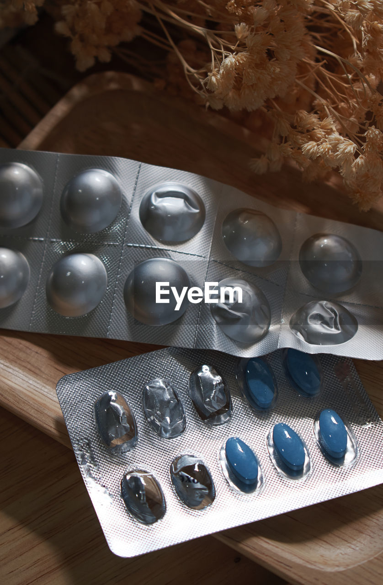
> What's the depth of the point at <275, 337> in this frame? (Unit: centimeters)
17.0 cm
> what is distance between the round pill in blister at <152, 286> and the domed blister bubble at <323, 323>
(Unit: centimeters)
3.9 cm
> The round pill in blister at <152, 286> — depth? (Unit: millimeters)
169 mm
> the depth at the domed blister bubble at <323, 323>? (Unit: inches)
6.7 in
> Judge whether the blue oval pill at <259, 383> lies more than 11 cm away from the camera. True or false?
true
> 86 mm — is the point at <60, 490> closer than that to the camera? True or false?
false
